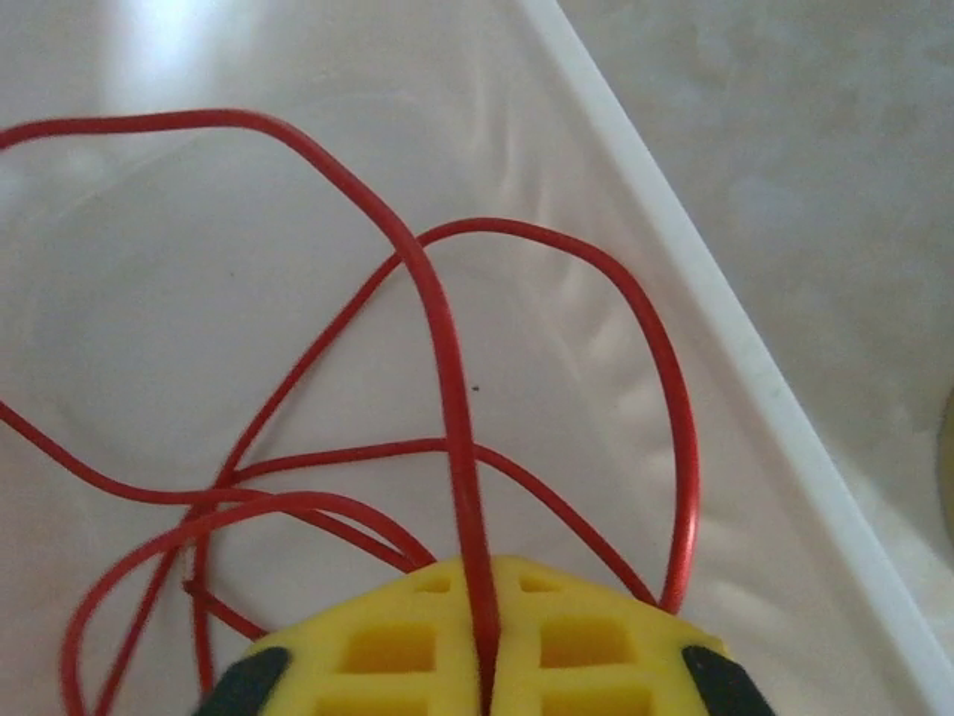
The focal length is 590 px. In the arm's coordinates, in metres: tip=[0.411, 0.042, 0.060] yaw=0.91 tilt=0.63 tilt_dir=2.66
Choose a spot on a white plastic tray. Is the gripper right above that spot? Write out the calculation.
White plastic tray: at (173, 269)
Where the gripper would land: (505, 546)
Gap right in the image ≈ -0.090 m
Gap up in the image ≈ 0.072 m
Image right, in the arm's axes = (cos(yaw), sin(yaw)) = (cos(0.91), sin(0.91)) = (0.614, 0.790)
Image up, in the arm's axes = (-sin(yaw), cos(yaw)) = (-0.790, 0.614)
Move = gap right × image right + gap up × image up = -0.090 × (0.614, 0.790) + 0.072 × (-0.790, 0.614) = (-0.112, -0.027) m
New position = tip + move = (0.411, 0.042) + (-0.112, -0.027) = (0.299, 0.015) m
Distance to move = √((-0.112)² + (-0.027)²) = 0.115 m
Lined up (within 0.02 m)? 0.115 ≥ 0.02, so no
